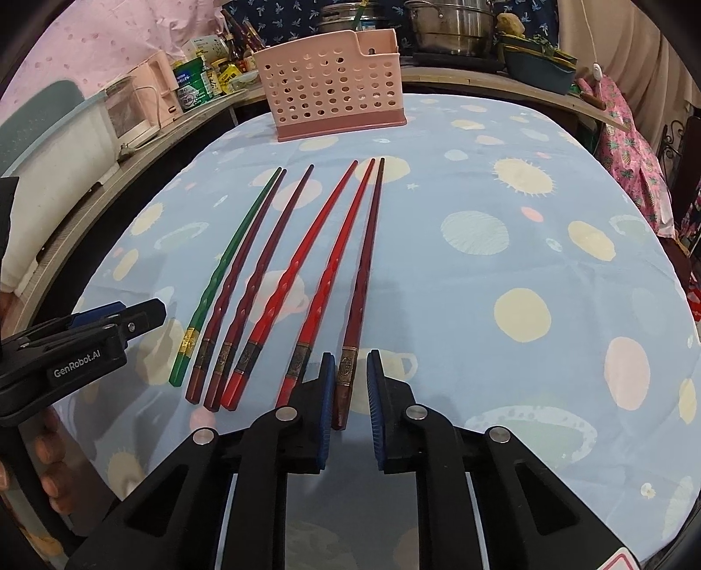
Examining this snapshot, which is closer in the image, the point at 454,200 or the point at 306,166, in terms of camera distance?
the point at 454,200

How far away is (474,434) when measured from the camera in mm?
70

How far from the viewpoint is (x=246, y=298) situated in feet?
0.539

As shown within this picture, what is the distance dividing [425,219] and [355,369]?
4.63 inches

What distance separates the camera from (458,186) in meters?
0.204

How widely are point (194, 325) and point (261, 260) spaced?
6.5cm

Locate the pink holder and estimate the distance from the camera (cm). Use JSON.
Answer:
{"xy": [332, 101], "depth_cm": 29.2}

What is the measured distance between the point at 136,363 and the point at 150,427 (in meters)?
0.056

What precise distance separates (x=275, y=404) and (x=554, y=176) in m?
0.312

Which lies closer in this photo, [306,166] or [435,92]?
[306,166]

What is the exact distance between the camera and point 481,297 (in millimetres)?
140

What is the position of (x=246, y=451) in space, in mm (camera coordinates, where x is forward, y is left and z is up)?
(59, 28, -41)

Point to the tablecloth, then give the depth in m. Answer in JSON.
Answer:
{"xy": [503, 272], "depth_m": 0.146}

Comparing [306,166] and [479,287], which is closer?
[479,287]

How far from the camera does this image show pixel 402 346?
0.132 meters

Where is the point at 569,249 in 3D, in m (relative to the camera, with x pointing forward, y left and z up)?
(0.146, -0.155, 0.032)

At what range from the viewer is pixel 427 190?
0.205m

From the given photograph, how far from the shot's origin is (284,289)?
6.42 inches

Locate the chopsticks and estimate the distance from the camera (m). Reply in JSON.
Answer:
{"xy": [284, 283], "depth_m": 0.167}

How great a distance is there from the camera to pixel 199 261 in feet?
0.661
